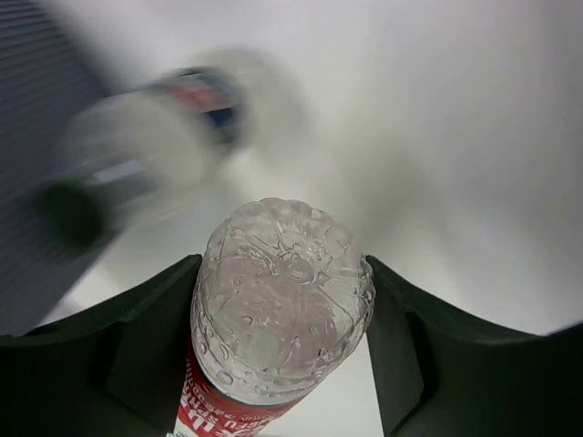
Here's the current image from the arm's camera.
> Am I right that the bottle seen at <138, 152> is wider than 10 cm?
no
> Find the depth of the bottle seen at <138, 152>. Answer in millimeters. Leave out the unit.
151
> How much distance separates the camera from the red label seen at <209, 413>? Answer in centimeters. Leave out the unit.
12.8
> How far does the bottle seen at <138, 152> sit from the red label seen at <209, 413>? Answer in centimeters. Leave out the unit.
10.8
